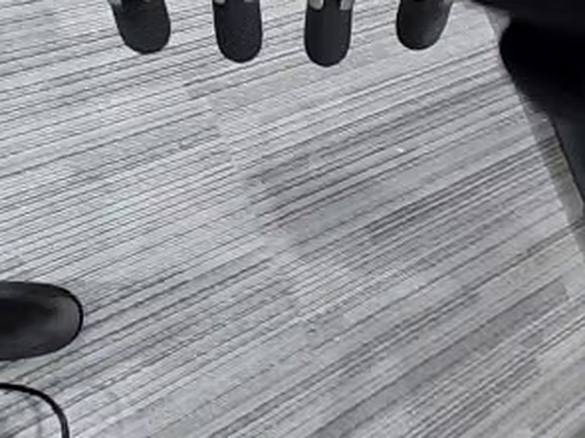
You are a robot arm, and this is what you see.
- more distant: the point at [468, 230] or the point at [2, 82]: point at [468, 230]
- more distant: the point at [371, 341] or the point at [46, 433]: point at [371, 341]
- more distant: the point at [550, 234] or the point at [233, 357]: point at [550, 234]
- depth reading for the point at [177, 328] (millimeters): 635
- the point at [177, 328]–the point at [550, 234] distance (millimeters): 518
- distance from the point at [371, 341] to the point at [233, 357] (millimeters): 165
